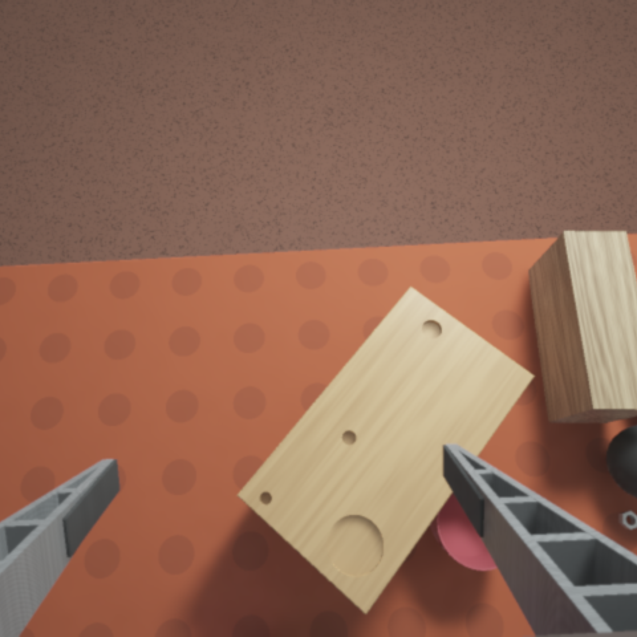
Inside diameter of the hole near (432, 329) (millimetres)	11 millimetres
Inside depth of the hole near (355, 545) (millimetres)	3 millimetres
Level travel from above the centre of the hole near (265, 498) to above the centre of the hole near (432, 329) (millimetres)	129 millimetres
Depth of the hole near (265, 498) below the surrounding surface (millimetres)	5 millimetres
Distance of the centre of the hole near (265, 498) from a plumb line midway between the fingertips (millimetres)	19 millimetres
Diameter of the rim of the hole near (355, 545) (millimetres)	28 millimetres
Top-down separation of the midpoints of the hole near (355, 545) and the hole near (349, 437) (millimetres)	52 millimetres
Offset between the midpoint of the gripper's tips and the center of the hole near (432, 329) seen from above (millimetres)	110 millimetres
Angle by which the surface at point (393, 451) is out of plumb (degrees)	90°
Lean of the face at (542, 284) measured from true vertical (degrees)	0°
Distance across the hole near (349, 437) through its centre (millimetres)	8 millimetres
